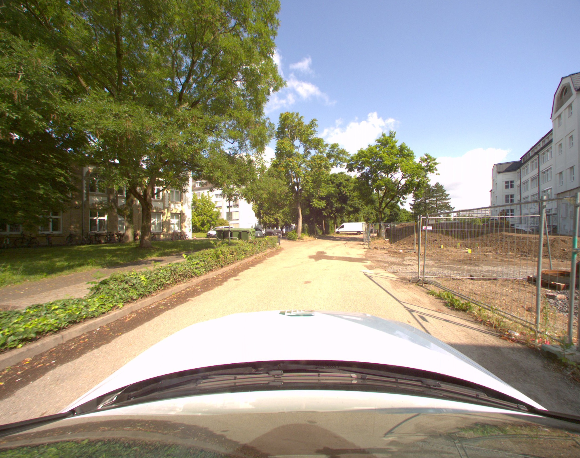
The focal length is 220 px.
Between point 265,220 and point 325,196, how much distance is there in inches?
673

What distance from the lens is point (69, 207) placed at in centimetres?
1188

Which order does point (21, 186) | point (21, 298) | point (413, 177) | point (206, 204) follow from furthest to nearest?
point (206, 204)
point (413, 177)
point (21, 186)
point (21, 298)

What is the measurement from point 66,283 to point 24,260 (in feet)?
22.0

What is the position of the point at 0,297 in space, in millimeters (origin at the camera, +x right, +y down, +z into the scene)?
(-6164, 1436, 4555)

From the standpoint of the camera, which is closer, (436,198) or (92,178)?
(92,178)

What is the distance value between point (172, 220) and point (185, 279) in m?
24.1

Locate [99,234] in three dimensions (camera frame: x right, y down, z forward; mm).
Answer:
(-18543, 596, 20703)

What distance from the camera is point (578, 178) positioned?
995 inches

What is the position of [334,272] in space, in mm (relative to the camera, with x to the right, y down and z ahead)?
(1517, 1653, 8060)

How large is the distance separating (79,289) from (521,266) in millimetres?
15500

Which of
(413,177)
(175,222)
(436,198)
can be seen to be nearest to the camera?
(413,177)

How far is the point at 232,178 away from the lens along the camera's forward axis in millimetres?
7884

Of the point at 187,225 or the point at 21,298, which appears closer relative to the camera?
the point at 21,298

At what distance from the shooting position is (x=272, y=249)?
15195 millimetres

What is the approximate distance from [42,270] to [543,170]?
69205 millimetres

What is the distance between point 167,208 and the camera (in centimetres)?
2552

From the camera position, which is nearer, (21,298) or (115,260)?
(21,298)

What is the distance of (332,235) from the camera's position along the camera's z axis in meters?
39.6

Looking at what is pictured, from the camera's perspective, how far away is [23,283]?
5685 mm

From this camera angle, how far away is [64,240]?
18.6 meters

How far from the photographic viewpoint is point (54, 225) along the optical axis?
987cm

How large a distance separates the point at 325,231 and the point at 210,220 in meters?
22.8
